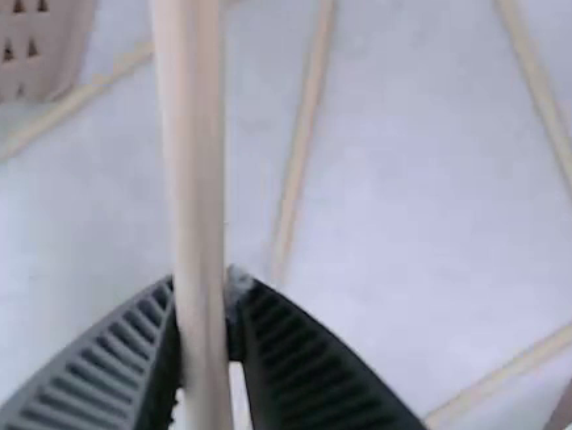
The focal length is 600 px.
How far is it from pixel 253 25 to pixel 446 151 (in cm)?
8.4

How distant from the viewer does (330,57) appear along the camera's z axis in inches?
8.38

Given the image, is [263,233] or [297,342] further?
[263,233]

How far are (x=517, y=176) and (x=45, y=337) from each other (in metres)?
0.21

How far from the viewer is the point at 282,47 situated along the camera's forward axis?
0.695 ft

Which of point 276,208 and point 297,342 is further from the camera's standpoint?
point 276,208

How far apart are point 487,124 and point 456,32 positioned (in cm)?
3.5

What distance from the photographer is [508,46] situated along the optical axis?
0.21 m

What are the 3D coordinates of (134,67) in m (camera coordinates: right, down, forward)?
(-0.056, -0.055, 0.217)

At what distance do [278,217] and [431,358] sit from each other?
8.9 cm

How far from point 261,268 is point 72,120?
97 millimetres

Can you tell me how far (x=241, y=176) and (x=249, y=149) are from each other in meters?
0.01

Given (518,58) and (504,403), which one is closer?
(518,58)

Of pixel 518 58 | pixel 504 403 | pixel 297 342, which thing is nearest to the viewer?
pixel 297 342

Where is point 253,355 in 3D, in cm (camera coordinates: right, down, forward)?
(-0.6, 2.6, 11.1)

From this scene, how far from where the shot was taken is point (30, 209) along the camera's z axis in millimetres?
244

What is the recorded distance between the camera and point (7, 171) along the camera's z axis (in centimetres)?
23.7

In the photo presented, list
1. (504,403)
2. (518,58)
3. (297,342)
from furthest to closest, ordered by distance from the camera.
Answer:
1. (504,403)
2. (518,58)
3. (297,342)

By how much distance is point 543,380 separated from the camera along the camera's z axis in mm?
262

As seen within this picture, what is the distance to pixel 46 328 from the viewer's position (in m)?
0.27

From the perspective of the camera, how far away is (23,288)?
0.853 feet

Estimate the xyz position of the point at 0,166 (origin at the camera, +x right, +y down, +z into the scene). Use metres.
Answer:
(-0.118, -0.020, 0.237)

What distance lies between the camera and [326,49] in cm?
21.2
